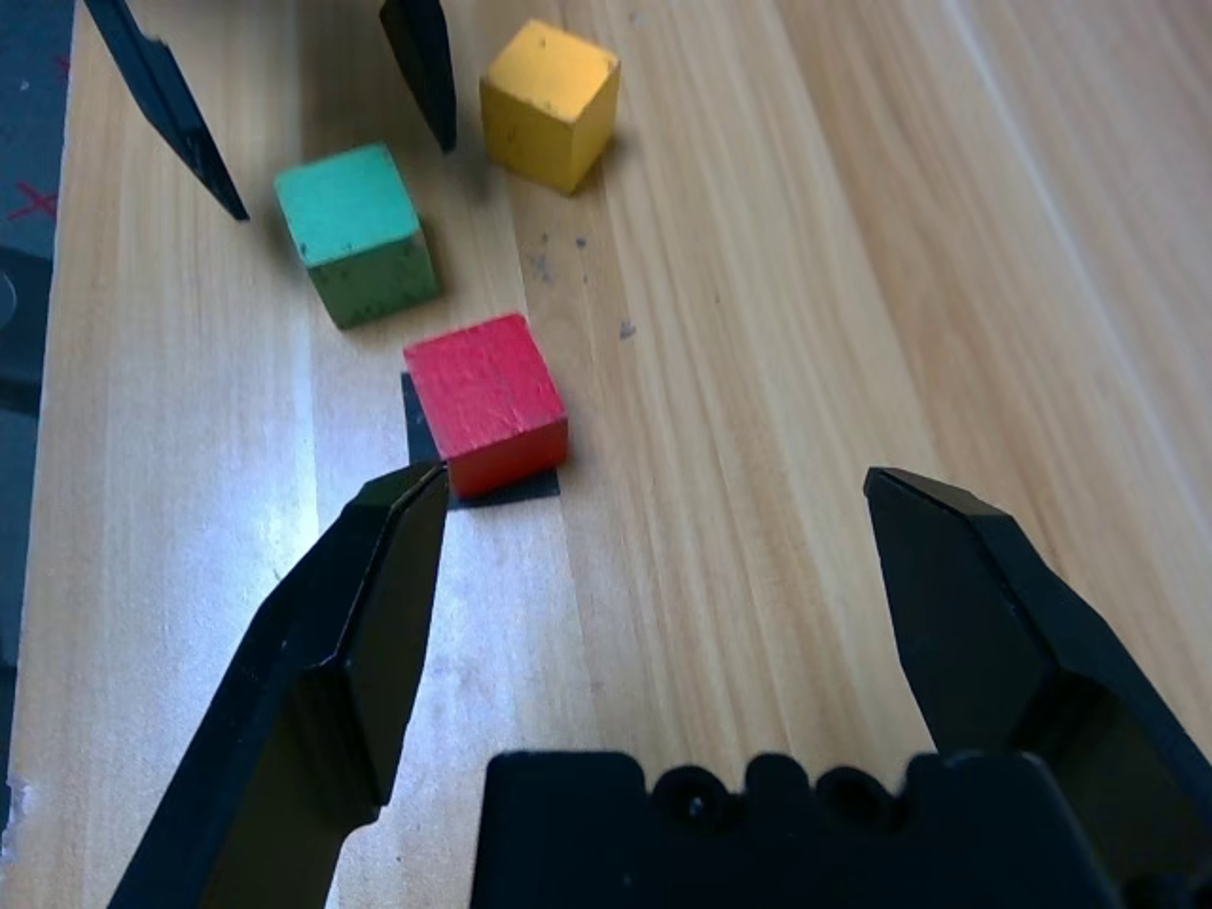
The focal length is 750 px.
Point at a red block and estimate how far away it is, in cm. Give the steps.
Pixel: (487, 398)
Endpoints: (464, 327), (518, 479)
Apparent size = √((518 − 464)² + (479 − 327)²) = 161 px
Physical size ≈ 5.2 cm
Distance = focal length × physical size / apparent size = 750 × 5.2 / 161 = 24.2 cm
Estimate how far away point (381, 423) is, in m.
0.261
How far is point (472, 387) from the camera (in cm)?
22.6
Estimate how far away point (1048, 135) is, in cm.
33.1
